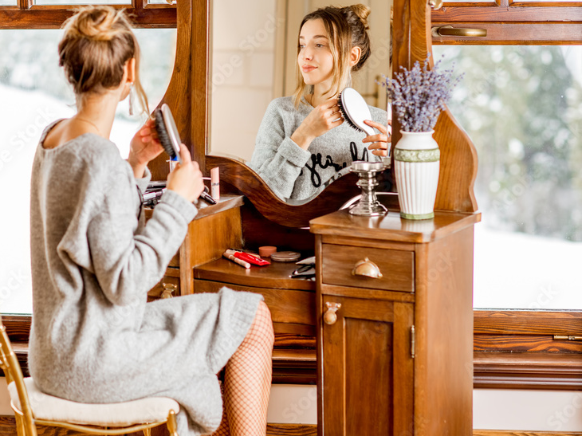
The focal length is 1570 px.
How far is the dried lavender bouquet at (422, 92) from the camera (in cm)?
382.5
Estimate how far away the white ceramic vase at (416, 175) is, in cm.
380.2
